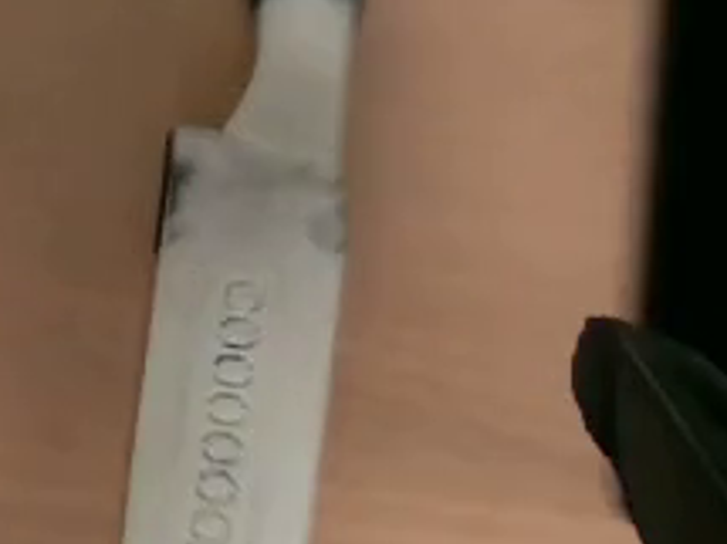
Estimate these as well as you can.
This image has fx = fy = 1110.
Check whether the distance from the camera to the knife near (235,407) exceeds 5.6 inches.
Yep.
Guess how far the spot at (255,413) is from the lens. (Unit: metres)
About 0.271 metres.
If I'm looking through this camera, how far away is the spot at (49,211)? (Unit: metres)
About 0.285 metres.
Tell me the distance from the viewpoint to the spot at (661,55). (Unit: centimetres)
About 33.4 centimetres.
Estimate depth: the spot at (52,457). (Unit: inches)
About 10.6 inches.
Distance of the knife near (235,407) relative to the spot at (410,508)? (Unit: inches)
About 2.1 inches.
